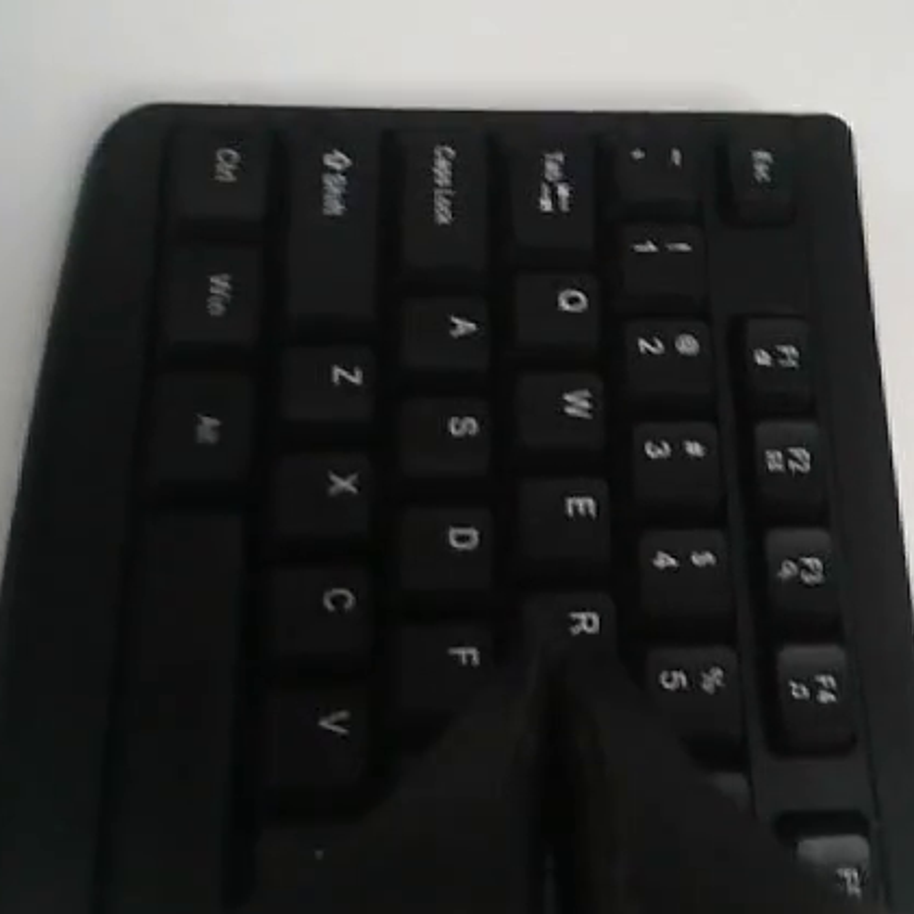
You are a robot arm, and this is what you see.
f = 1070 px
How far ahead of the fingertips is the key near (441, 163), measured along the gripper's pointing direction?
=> About 9.6 centimetres.
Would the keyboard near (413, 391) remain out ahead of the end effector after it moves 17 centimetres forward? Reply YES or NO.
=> NO.
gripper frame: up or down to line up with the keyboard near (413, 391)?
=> Up.
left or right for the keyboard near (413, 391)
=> Left.
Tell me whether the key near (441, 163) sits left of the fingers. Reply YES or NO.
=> YES.
